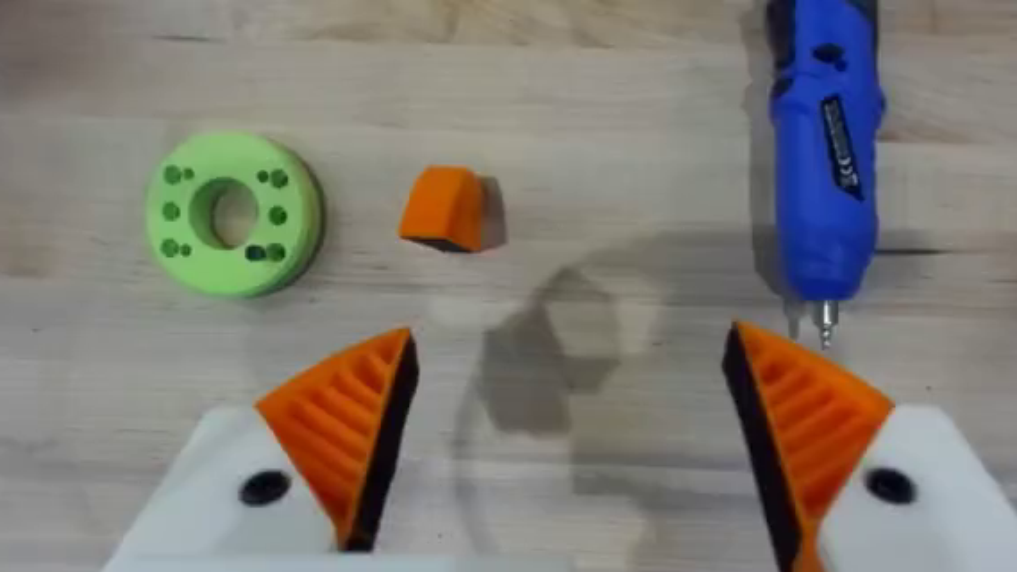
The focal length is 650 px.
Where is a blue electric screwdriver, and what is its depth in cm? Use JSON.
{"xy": [828, 104], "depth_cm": 30.9}
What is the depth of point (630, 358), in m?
0.356
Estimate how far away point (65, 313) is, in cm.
36.8
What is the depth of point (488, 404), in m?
0.360
